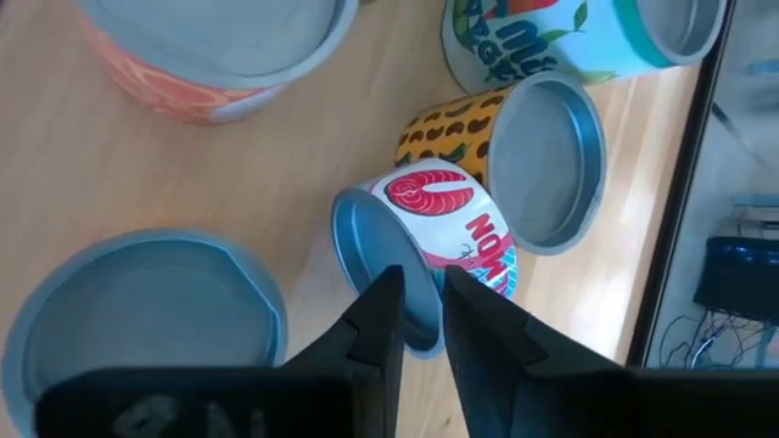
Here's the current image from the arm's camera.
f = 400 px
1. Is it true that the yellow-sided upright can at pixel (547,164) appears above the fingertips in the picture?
yes
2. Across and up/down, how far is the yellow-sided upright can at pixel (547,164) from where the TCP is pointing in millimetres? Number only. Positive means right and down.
51, -21
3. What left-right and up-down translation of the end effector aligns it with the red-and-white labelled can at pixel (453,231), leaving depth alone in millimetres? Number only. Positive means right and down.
8, -10
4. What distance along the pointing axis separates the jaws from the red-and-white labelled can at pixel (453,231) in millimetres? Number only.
14
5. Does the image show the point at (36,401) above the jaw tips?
no
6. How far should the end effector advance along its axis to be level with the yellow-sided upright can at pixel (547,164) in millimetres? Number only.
56
